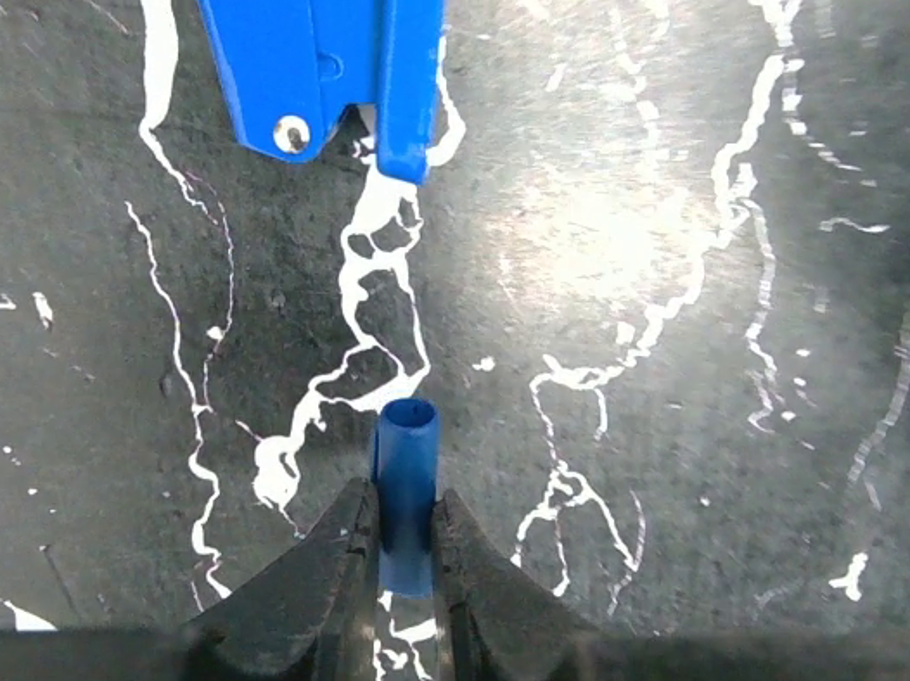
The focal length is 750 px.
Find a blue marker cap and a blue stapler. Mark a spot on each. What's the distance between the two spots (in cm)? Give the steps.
Blue marker cap: pixel (405, 436), depth ≈ 12.8 cm
Blue stapler: pixel (324, 52), depth ≈ 11.6 cm
Difference in the image plane ≈ 6.1 cm
Depth difference = 12.8 - 11.6 = 1.2 cm
Distance = √(difference in the image plane² + depth difference²) = √(6.1² + 1.2²) = 6.2 cm
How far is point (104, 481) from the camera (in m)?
0.18
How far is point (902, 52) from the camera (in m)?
0.14
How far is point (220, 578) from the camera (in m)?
0.20
